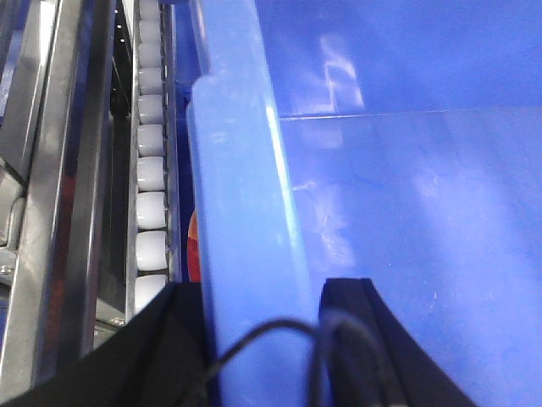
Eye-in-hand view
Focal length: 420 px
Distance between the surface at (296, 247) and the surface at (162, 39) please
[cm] 38.7
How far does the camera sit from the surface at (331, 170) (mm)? 302
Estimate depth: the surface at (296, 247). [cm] 9.1
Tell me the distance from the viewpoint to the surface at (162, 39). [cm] 42.6
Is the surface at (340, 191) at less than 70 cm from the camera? Yes
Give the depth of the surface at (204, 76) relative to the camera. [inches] 4.4
